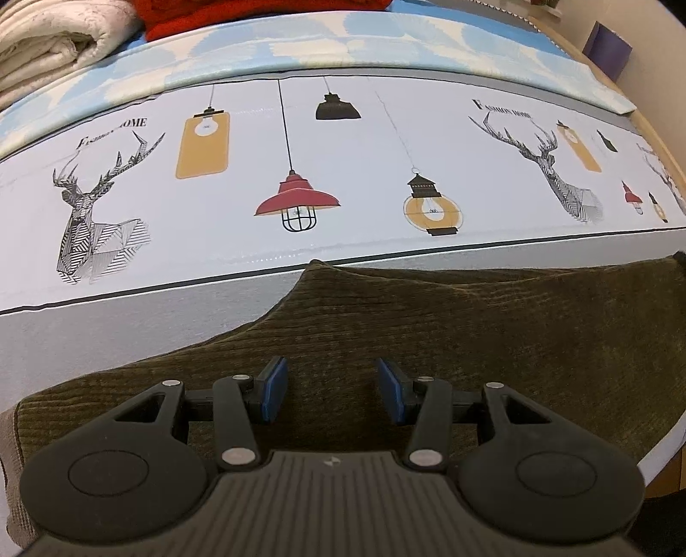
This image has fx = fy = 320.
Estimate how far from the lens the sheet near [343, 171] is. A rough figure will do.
The estimated depth of the sheet near [343, 171] from the camera is 322 mm.
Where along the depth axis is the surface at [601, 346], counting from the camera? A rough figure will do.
Seen from the camera, the surface at [601, 346] lies at a depth of 239 mm.
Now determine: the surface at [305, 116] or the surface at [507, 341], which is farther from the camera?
From the camera's viewpoint, the farther of the surface at [305, 116] and the surface at [507, 341] is the surface at [305, 116].
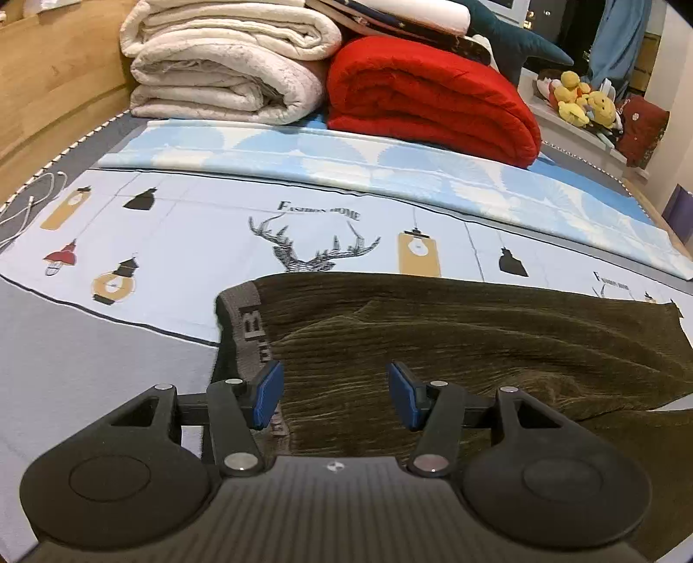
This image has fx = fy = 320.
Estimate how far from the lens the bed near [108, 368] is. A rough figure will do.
The estimated depth of the bed near [108, 368] from the camera is 273 mm.
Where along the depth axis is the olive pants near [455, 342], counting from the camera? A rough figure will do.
Seen from the camera, the olive pants near [455, 342] lies at a depth of 287 mm.
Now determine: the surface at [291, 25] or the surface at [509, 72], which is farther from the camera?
From the camera's viewpoint, the farther of the surface at [291, 25] and the surface at [509, 72] is the surface at [509, 72].
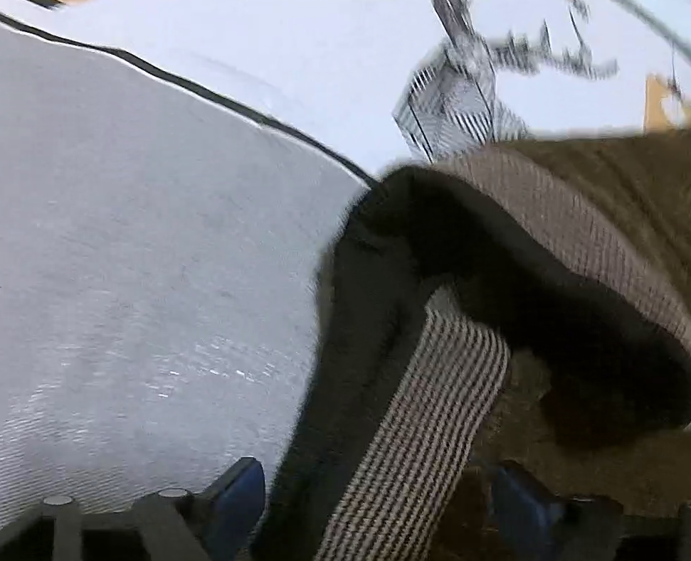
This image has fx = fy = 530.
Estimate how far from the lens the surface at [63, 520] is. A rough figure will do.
The estimated depth of the surface at [63, 520] from the camera is 80 mm.
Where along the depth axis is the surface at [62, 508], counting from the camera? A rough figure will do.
Seen from the camera, the surface at [62, 508] lies at a depth of 84 mm.
